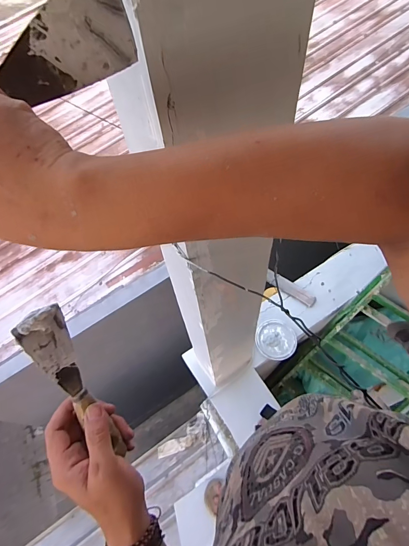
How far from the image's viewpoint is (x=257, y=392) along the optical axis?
54.59 inches

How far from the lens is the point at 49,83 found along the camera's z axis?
0.210m

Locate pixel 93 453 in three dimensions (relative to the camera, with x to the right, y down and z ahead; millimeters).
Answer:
(-101, 164, 315)

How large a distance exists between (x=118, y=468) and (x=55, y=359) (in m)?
0.117

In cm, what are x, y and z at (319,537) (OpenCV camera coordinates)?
(7.7, 17.3, 22.5)

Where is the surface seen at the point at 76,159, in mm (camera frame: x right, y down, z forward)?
(-63, -57, 157)

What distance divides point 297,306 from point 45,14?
1.482 m

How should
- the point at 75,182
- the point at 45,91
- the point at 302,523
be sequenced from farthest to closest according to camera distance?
the point at 302,523
the point at 45,91
the point at 75,182

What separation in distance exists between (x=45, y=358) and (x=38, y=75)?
0.791 feet

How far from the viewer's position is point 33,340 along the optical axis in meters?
0.309

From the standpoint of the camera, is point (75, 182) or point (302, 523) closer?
point (75, 182)

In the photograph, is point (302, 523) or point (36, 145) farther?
point (302, 523)

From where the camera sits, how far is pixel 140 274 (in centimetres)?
288.1

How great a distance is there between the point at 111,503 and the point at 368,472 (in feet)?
0.730

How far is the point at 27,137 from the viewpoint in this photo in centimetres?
15.4

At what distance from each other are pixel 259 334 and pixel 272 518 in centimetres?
120.2

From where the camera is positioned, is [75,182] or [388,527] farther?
[388,527]

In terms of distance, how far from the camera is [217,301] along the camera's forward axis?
28.57 inches

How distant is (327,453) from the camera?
11.64 inches

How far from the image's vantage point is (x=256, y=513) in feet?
1.040

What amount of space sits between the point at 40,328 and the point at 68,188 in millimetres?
200

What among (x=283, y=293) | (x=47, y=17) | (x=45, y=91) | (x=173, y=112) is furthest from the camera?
(x=283, y=293)

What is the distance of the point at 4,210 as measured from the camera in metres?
0.160
